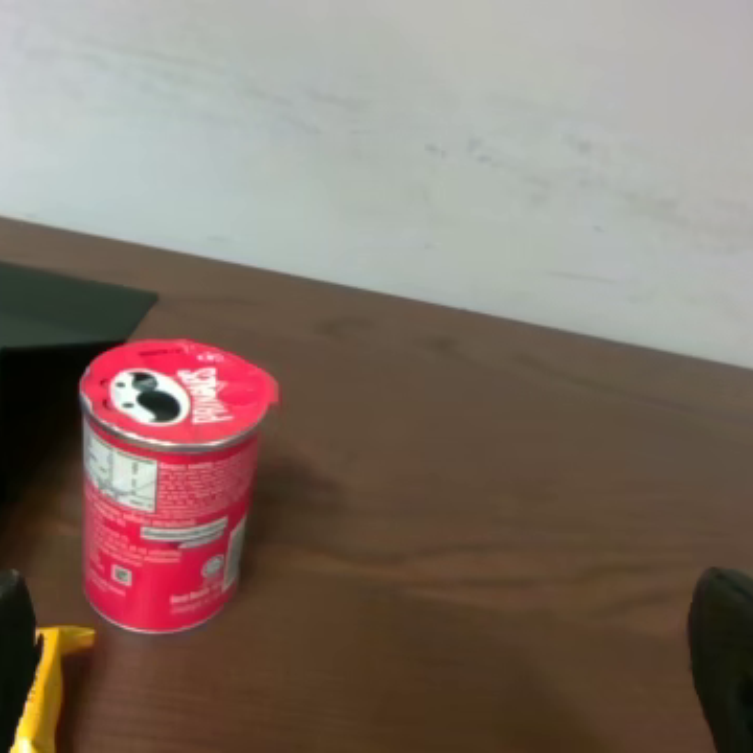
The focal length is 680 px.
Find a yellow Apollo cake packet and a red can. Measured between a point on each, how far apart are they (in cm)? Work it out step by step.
Yellow Apollo cake packet: pixel (67, 639), depth: about 24.4 cm
Red can: pixel (178, 398), depth: about 25.2 cm
Gap in the image plane: about 9.5 cm
Depth gap = 25.2 - 24.4 = 0.8 cm
Total distance = sqrt(gap in the image plane^2 + depth gap^2) = sqrt(9.5^2 + 0.8^2) = 9.5 cm
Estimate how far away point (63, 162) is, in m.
0.591
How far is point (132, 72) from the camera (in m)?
0.554
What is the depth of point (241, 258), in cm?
62.3
